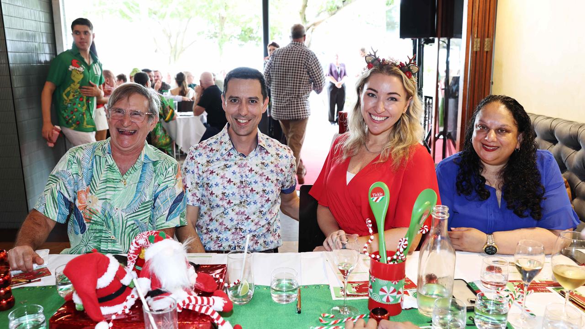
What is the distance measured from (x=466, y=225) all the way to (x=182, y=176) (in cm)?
129

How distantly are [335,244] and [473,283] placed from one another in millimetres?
459

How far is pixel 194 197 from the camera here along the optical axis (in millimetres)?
2035

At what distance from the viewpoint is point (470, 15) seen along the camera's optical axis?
145 inches

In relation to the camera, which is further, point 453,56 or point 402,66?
point 453,56

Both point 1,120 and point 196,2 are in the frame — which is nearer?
point 1,120

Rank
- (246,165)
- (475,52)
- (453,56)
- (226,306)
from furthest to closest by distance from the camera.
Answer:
(453,56) > (475,52) > (246,165) > (226,306)

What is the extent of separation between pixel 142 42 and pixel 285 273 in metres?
7.81

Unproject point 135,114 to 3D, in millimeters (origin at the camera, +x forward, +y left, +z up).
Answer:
(1854, 670, 211)

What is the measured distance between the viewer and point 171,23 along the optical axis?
26.7 feet

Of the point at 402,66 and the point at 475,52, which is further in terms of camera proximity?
the point at 475,52

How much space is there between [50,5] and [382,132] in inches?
161

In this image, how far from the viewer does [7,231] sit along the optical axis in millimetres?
4102

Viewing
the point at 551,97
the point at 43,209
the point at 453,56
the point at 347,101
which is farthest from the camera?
the point at 347,101

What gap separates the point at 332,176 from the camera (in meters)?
2.06

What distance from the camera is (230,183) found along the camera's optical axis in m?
2.04

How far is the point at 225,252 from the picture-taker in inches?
81.5

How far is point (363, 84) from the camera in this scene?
6.84 ft

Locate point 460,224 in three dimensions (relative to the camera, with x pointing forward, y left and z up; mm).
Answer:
(1914, -740, -264)

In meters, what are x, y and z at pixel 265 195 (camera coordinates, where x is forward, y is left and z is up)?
(2.09, 0.13, -0.15)

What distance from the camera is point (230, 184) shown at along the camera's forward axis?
80.6 inches

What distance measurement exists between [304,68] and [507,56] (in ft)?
8.33

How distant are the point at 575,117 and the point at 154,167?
8.52 ft
